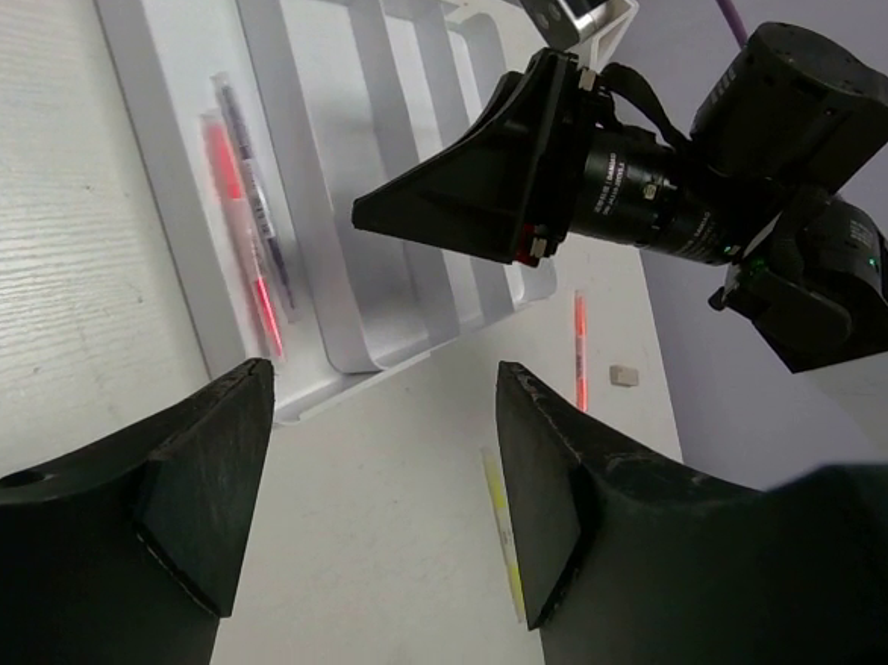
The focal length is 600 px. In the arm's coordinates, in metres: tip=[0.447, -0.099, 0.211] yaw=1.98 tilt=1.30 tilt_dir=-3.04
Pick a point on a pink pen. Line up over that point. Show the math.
Pink pen: at (241, 227)
Going straight down, the gripper lands at: (89, 419)
Offset right in the image ≈ 0.068 m
Offset up in the image ≈ 0.116 m
Image right, in the arm's axes = (cos(yaw), sin(yaw)) = (cos(1.98), sin(1.98)) = (-0.398, 0.917)
Image up, in the arm's axes = (-sin(yaw), cos(yaw)) = (-0.917, -0.398)
Move = offset right × image right + offset up × image up = 0.068 × (-0.398, 0.917) + 0.116 × (-0.917, -0.398) = (-0.133, 0.016) m
New position = tip + move = (0.447, -0.099) + (-0.133, 0.016) = (0.314, -0.083) m
Length of the move = √((-0.133)² + 0.016²) = 0.134 m
Lined up to begin with (within 0.02 m)? 0.134 ≥ 0.02, so no
